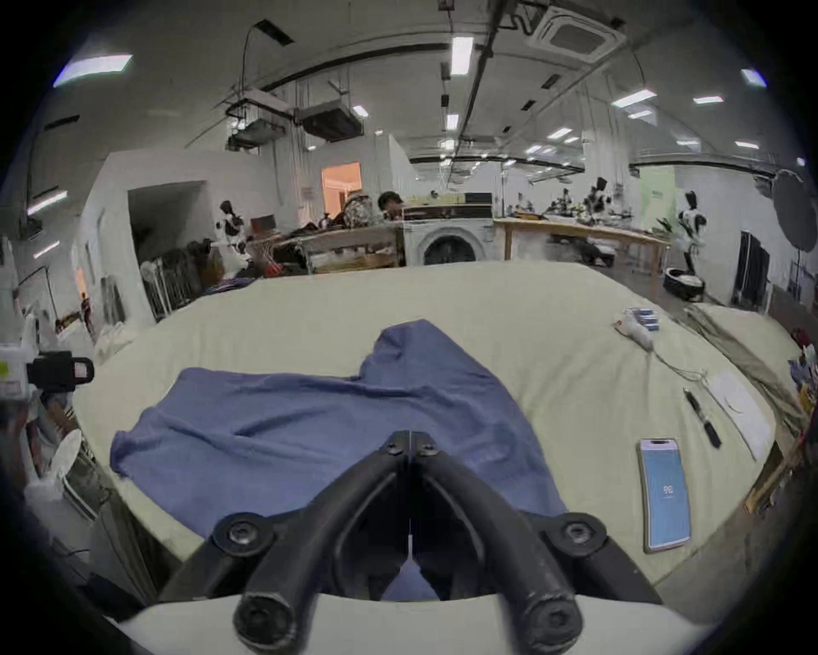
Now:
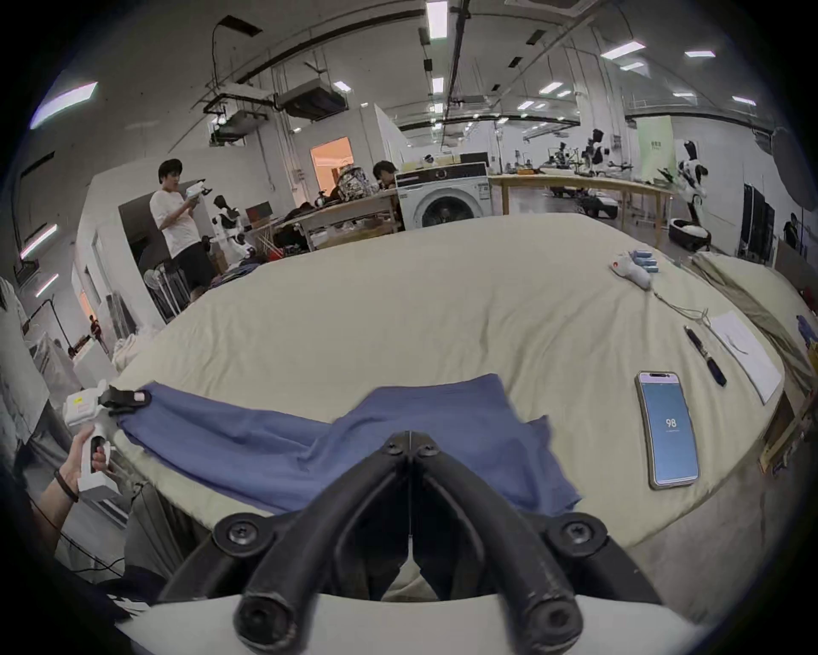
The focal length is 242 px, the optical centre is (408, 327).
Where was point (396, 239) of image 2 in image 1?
[399, 274]
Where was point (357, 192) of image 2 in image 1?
[362, 219]
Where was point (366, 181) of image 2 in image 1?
[372, 210]
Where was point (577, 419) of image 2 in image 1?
[579, 485]
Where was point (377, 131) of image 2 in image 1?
[388, 160]
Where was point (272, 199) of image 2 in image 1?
[277, 213]
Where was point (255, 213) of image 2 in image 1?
[259, 224]
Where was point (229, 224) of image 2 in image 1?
[232, 232]
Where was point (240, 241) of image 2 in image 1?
[241, 250]
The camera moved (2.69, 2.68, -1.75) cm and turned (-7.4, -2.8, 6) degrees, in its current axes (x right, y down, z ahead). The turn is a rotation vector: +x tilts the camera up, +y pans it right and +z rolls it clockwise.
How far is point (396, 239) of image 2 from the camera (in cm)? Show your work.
Same point in image 1: (399, 274)
Lens distortion: small
With the camera's turn undone = (399, 274) rotated by (7.4, 2.8, -6) degrees = (403, 241)
Shift in x = 403 - 396 = 7 px, too small to triangulate
Depth by eye ~ 95.5 cm
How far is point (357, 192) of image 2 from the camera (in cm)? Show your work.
Same point in image 1: (362, 219)
Lens distortion: too large to triangulate
Depth by eye ~ 159.9 cm
